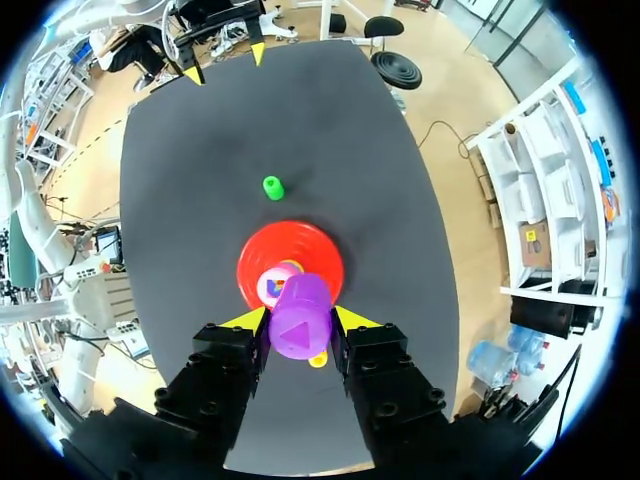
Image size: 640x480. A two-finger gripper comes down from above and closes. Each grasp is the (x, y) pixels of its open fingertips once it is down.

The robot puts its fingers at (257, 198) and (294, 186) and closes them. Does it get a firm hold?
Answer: Yes

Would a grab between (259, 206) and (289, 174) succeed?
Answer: Yes

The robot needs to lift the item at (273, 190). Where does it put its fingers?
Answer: [[262, 196], [287, 183]]

